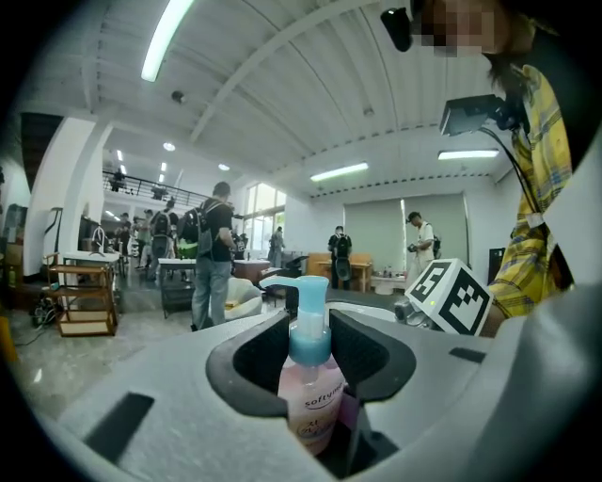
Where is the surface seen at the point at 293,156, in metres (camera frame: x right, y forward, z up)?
(-0.273, 2.734, 1.800)

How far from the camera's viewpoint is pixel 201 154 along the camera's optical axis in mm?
2052

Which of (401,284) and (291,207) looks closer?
(401,284)

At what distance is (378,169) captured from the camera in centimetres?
298.7

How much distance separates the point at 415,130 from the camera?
5.248ft

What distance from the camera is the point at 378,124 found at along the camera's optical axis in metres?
1.701

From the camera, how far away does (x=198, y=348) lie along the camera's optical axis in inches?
8.73

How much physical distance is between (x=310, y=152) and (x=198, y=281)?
9.383 ft

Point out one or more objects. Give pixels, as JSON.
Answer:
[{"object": "pink soap dispenser", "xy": [308, 399]}]

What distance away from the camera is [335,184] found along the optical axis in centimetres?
392.8

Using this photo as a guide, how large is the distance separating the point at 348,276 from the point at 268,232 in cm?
374.4

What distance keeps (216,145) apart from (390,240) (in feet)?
15.569

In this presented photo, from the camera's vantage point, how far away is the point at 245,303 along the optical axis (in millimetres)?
1603

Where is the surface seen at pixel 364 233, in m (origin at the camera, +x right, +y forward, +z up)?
(1.726, 4.094, 0.242)

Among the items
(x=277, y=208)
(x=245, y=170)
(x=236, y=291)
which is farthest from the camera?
(x=277, y=208)

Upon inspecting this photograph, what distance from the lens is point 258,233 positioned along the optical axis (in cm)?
577.9

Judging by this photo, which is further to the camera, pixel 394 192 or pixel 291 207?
pixel 291 207

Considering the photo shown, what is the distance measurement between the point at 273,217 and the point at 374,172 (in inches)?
152.25
